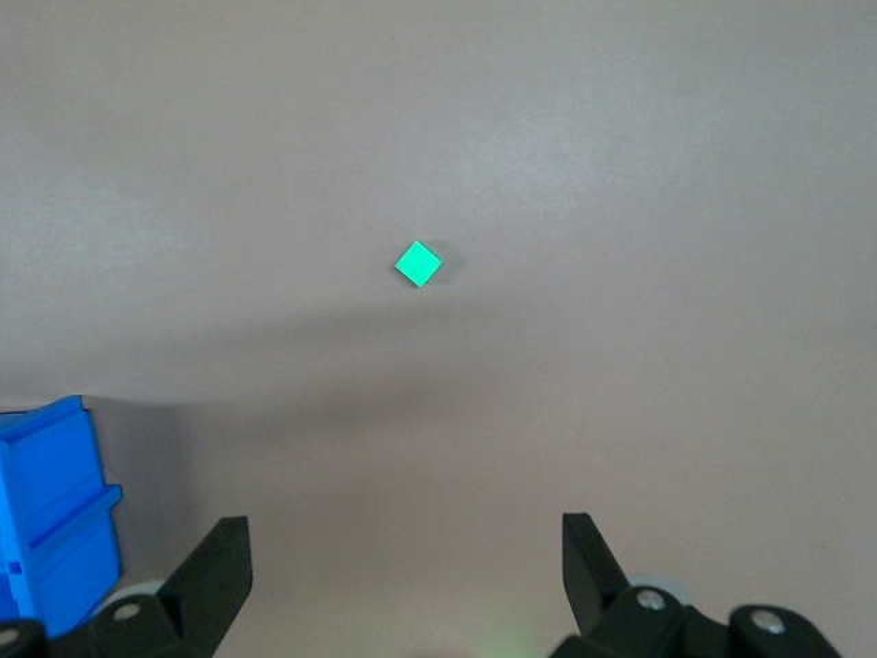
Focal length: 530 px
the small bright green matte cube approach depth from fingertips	402 millimetres
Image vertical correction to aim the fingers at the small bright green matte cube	Up
